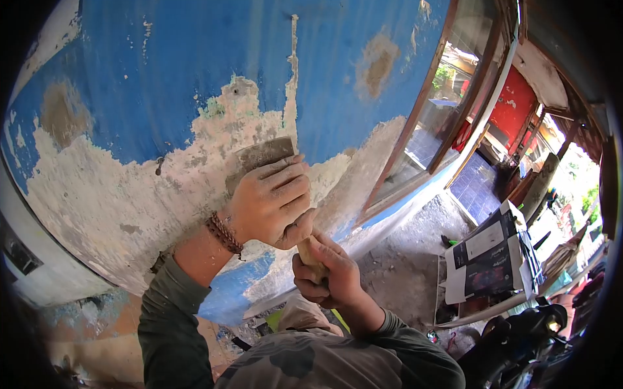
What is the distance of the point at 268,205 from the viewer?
7.40 inches

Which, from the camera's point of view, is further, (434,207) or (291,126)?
(434,207)

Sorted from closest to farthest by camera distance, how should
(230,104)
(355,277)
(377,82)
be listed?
(230,104)
(355,277)
(377,82)

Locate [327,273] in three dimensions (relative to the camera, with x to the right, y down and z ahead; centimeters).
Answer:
(2.0, 10.0, 24.3)

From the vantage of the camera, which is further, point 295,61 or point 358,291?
point 358,291

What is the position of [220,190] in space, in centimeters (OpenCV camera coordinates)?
(-11.9, -0.4, 24.4)

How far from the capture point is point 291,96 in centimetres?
20.7

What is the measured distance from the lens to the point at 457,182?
2343 millimetres

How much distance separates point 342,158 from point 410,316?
1474mm

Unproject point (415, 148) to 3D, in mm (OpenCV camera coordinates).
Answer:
(1653, -715, 2843)

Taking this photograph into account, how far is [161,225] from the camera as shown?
0.698 feet

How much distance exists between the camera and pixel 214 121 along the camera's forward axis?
0.573ft

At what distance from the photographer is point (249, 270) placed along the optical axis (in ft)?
1.601

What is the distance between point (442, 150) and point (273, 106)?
1012mm

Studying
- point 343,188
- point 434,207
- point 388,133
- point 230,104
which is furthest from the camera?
point 434,207

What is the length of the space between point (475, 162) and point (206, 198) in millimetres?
4259

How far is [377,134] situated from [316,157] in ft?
0.471

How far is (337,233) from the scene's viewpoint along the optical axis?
66.9 centimetres

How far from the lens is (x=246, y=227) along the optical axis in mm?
216

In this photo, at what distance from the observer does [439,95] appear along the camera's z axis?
12.890 feet

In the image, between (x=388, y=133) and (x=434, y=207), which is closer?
(x=388, y=133)

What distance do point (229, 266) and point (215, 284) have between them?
9.9 cm

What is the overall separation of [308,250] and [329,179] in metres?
0.180
